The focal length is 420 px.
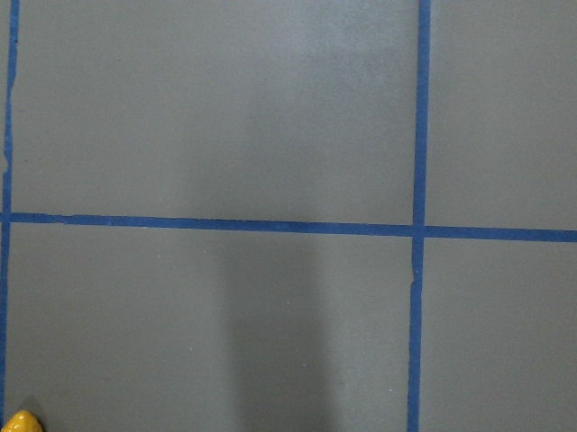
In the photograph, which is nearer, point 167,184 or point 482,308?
point 482,308

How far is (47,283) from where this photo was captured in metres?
0.411

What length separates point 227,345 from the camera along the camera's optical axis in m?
0.387

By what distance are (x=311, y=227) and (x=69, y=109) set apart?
0.263 metres

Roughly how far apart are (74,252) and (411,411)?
34.8 centimetres

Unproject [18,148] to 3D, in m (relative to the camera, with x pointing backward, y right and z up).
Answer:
(-0.416, -0.271, 0.066)

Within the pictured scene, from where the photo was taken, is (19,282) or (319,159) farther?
(19,282)

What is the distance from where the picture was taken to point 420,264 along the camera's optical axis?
1.196ft

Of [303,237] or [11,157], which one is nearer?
[303,237]

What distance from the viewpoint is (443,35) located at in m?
0.361

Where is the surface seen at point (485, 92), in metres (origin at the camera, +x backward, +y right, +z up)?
(-0.357, 0.168, 0.105)

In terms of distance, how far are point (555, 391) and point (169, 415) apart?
1.130ft

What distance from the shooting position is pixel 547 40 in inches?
13.79

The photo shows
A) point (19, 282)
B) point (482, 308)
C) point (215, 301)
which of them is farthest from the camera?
point (19, 282)

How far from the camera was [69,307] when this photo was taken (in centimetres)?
40.8

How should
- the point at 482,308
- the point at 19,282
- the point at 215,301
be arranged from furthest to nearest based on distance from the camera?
the point at 19,282 > the point at 215,301 > the point at 482,308

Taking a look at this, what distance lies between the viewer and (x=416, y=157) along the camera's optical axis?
1.196ft

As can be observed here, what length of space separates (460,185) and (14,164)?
16.80 inches

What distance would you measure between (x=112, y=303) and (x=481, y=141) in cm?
37.0

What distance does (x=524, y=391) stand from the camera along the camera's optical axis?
35.4 cm

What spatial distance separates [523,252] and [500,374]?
0.351 feet

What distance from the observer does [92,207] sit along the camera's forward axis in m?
0.405

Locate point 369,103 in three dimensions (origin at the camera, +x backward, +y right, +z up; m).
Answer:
(-0.370, 0.071, 0.099)
